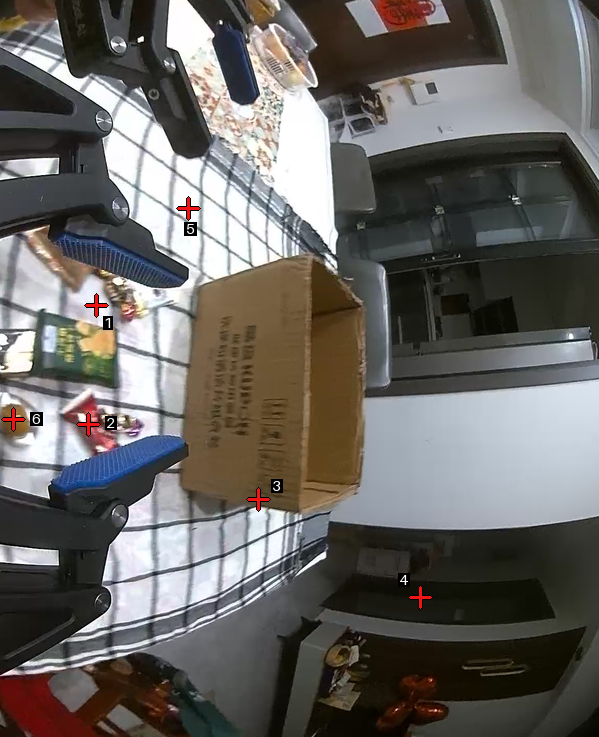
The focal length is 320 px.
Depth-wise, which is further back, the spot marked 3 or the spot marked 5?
The spot marked 5
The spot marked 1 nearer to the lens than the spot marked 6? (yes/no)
No
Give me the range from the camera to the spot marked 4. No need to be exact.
90 inches
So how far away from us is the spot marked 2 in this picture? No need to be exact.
8 inches
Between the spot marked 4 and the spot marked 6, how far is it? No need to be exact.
131 inches
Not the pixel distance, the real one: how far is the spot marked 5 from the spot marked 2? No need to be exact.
11 inches
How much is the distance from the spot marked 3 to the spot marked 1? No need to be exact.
9 inches
